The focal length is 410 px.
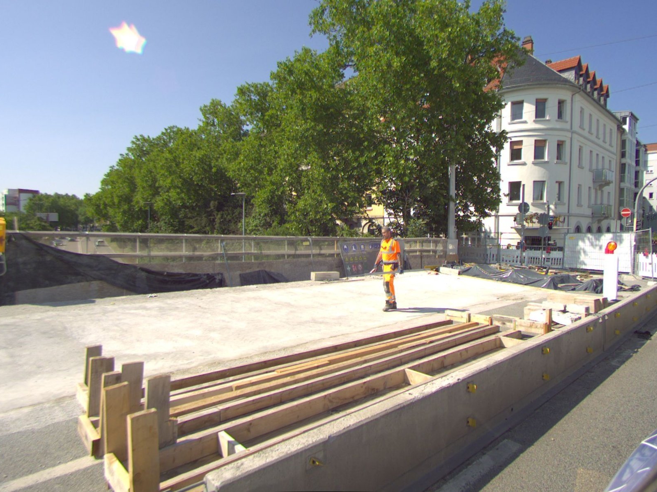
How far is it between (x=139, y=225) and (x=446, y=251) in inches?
2329

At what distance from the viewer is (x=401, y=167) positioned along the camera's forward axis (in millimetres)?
20767

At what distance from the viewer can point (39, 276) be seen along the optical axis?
8986mm

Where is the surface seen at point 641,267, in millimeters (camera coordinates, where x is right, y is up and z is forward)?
(13561, -883, 17726)

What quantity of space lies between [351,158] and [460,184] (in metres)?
7.86

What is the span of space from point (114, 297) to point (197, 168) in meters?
32.6

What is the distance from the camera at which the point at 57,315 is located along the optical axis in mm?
7217

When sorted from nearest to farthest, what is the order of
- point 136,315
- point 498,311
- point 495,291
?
1. point 136,315
2. point 498,311
3. point 495,291

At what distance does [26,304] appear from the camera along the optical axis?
8.92 meters

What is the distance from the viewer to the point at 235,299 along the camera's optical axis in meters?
9.41

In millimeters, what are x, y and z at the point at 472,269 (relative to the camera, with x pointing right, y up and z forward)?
(6167, -970, 17434)

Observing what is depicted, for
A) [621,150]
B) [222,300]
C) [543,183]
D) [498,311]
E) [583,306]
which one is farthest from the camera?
[621,150]

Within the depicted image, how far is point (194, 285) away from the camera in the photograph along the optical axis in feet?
38.0

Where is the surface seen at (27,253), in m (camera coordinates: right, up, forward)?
(-6.52, -0.16, 8.82)

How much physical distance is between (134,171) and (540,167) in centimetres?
5225

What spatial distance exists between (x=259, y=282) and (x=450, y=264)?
9797mm

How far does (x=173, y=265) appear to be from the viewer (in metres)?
11.2

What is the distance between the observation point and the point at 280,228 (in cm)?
2537

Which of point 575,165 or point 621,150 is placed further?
point 621,150

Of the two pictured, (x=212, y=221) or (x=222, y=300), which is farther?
(x=212, y=221)

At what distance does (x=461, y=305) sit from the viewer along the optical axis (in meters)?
9.91

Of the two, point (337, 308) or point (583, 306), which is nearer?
point (583, 306)

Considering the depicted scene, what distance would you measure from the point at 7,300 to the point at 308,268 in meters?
8.52
